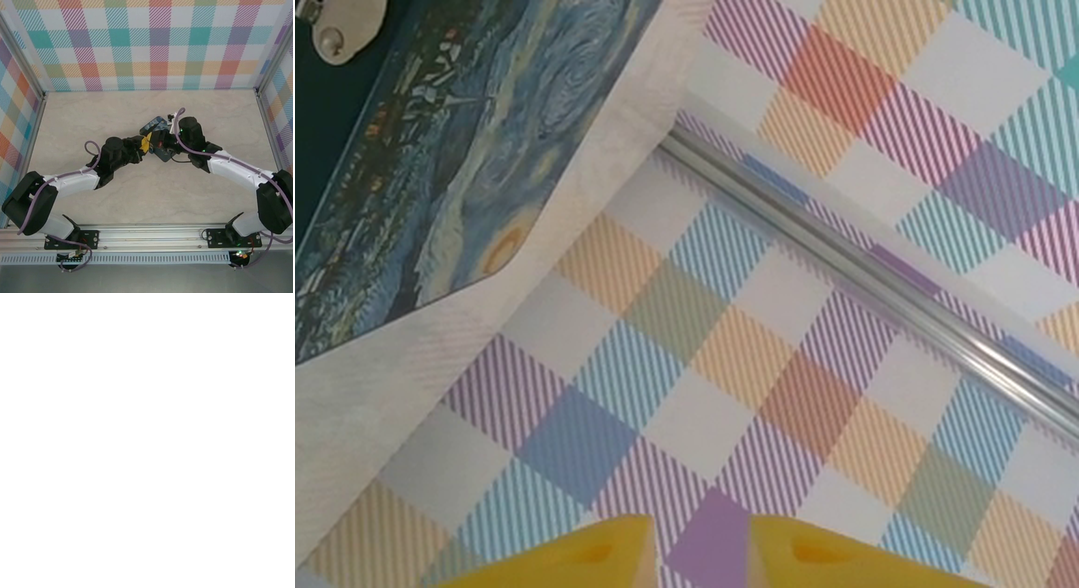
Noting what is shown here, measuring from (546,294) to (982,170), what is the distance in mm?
440

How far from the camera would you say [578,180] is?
23.30 inches

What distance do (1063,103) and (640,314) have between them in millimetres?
443

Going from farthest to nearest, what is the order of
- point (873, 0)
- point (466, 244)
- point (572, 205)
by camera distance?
point (572, 205), point (873, 0), point (466, 244)

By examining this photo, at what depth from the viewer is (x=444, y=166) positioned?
0.576 feet

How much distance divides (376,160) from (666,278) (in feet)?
2.153

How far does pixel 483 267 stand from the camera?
9.85 inches

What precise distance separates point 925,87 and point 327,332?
1.760 feet

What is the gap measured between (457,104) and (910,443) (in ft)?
2.380

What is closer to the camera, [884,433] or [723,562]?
[723,562]

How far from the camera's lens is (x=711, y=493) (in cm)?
73.3

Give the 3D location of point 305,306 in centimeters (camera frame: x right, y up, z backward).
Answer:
(-8.3, -0.3, -15.9)

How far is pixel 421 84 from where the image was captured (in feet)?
0.467

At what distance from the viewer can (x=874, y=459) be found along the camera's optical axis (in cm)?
78.0

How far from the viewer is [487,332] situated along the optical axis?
2.081ft

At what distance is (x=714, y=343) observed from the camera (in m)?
0.788

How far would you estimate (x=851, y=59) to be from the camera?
617 millimetres

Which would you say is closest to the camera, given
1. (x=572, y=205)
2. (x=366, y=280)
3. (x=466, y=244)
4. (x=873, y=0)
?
(x=366, y=280)

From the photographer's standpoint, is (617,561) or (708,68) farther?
(708,68)

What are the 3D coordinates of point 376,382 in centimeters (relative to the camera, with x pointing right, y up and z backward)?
(-19.8, -5.6, -46.8)

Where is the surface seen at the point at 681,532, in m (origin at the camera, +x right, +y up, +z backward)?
(-0.005, -0.232, -0.714)

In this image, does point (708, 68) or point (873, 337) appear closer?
point (708, 68)

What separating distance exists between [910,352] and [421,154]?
29.31 inches
